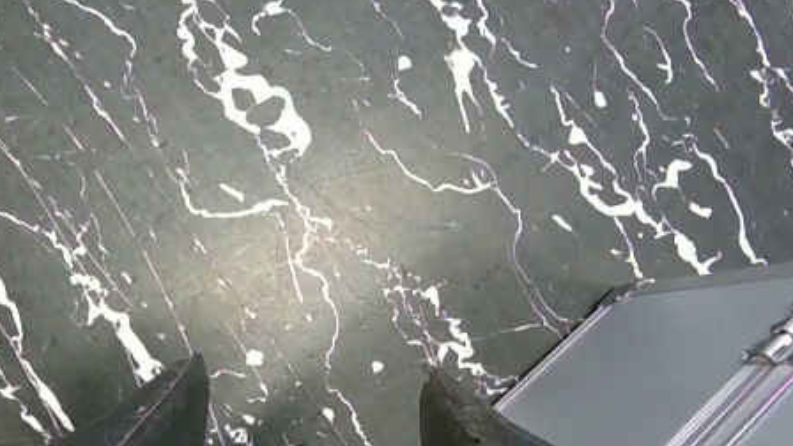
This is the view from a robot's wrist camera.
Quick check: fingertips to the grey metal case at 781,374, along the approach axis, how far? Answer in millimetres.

14 millimetres

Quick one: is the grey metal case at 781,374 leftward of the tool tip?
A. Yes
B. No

B. No

